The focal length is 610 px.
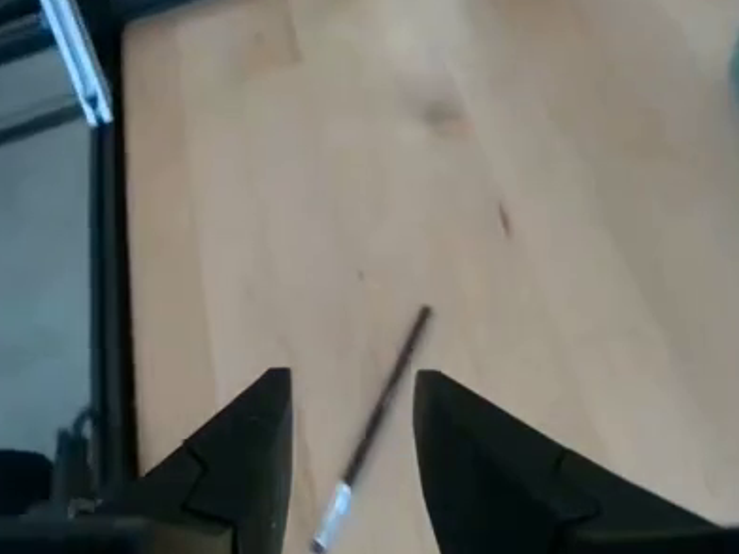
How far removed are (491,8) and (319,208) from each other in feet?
0.636

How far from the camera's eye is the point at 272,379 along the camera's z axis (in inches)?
3.85

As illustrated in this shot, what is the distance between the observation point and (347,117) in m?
0.419

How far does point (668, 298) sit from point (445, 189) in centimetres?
13.4

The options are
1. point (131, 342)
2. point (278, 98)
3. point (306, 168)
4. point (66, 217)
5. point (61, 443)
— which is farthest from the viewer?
point (66, 217)

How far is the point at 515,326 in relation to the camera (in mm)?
335

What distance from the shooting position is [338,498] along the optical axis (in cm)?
30.3

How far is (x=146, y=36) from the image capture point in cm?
49.4

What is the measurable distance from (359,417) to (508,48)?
26.8cm

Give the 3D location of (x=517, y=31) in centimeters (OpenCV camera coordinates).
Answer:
(9.9, -16.7, 43.1)

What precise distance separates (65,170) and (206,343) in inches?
58.55

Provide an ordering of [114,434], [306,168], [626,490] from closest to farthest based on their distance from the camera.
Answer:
[626,490] < [114,434] < [306,168]

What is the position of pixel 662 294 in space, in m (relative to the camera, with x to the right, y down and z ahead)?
(0.149, 0.009, 0.332)

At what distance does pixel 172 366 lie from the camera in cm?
35.3

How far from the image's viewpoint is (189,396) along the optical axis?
0.342 meters

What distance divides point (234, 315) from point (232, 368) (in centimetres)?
3.3

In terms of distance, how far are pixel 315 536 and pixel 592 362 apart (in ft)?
0.537

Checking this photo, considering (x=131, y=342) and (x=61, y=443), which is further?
(x=131, y=342)

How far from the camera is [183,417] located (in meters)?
0.337

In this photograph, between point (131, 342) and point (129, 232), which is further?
point (129, 232)

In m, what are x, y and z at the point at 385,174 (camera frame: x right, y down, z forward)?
(0.009, -0.065, 0.392)

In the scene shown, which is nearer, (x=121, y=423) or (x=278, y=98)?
(x=121, y=423)

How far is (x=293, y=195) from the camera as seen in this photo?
39.7cm
